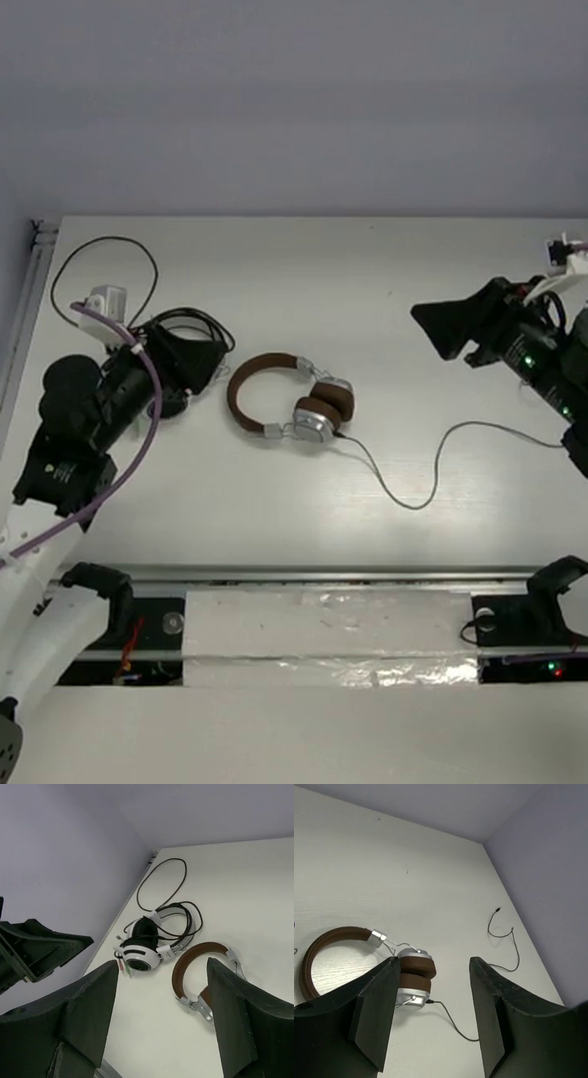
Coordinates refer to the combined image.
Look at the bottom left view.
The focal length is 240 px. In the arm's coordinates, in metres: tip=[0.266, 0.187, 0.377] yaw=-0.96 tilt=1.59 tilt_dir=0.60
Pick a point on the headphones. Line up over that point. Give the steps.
Headphones: at (185, 961)
Where the gripper would land: (288, 1070)
Gap right in the picture ≈ -0.156 m
Gap up in the picture ≈ 0.245 m
Picture right, in the arm's axes = (cos(yaw), sin(yaw)) = (cos(-0.96), sin(-0.96)) = (0.574, -0.819)
Picture up, in the arm's axes = (-sin(yaw), cos(yaw)) = (0.819, 0.574)
Move = gap right * picture right + gap up * picture up = -0.156 * (0.574, -0.819) + 0.245 * (0.819, 0.574) = (0.111, 0.268) m
Target = tip + move = (0.266, 0.187) + (0.111, 0.268) = (0.377, 0.455) m
Length of the move = sqrt(0.111^2 + 0.268^2) = 0.290 m
Lined up to begin with (within 0.02 m)? 0.290 >= 0.02, so no
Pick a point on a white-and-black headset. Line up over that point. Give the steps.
White-and-black headset: at (140, 952)
Where the gripper would land: (288, 1070)
Gap right in the picture ≈ -0.240 m
Gap up in the picture ≈ 0.264 m
Picture right, in the arm's axes = (cos(yaw), sin(yaw)) = (cos(-0.96), sin(-0.96)) = (0.574, -0.819)
Picture up, in the arm's axes = (-sin(yaw), cos(yaw)) = (0.819, 0.574)
Move = gap right * picture right + gap up * picture up = -0.240 * (0.574, -0.819) + 0.264 * (0.819, 0.574) = (0.078, 0.348) m
Target = tip + move = (0.266, 0.187) + (0.078, 0.348) = (0.344, 0.535) m
Length of the move = sqrt(0.078^2 + 0.348^2) = 0.357 m
Lined up to begin with (within 0.02 m)? 0.357 >= 0.02, so no
